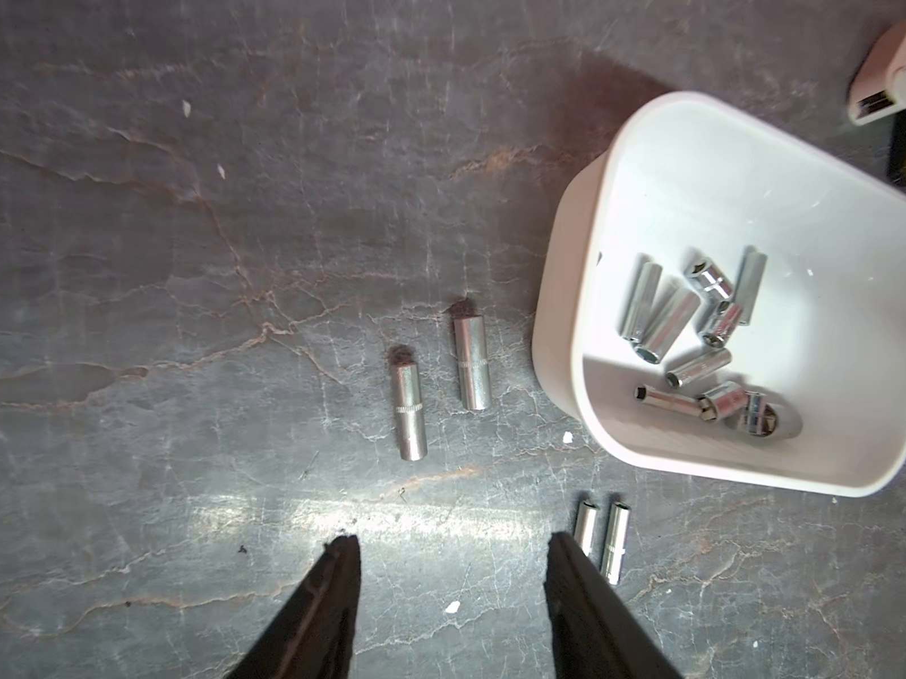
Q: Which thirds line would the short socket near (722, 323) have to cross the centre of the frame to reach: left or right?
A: left
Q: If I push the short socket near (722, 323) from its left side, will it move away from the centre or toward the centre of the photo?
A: away from the centre
